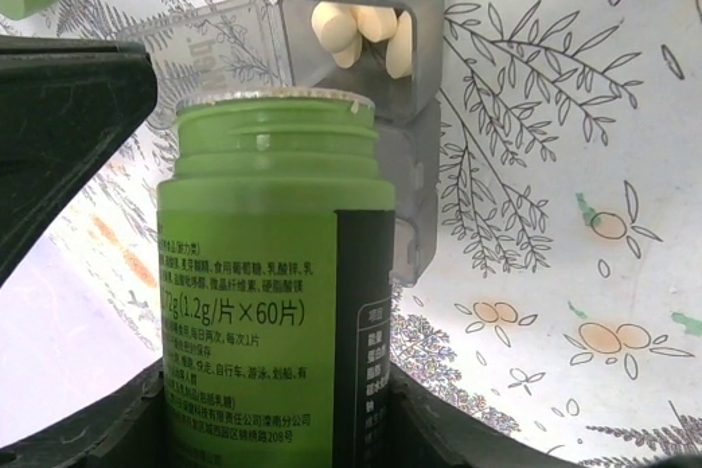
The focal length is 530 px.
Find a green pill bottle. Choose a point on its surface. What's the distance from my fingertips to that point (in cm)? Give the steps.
Where the fingertips would meet: pixel (277, 360), depth ≈ 14.9 cm
Green pill bottle: pixel (275, 207), depth ≈ 8.7 cm
Forward = object depth - fingertip depth = 8.7 - 14.9 = -6.2 cm
Right of the fingertips ≈ 0.0 cm
Down from the fingertips ≈ -3.3 cm
Total distance = √(forward² + right² + down²) = √((-6.2)² + 0.0² + (-3.3)²) = 7.0 cm
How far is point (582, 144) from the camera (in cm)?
12.3
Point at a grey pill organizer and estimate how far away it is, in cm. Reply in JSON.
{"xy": [238, 45], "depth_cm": 17.6}
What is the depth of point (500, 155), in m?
0.140
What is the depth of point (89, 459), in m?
0.069
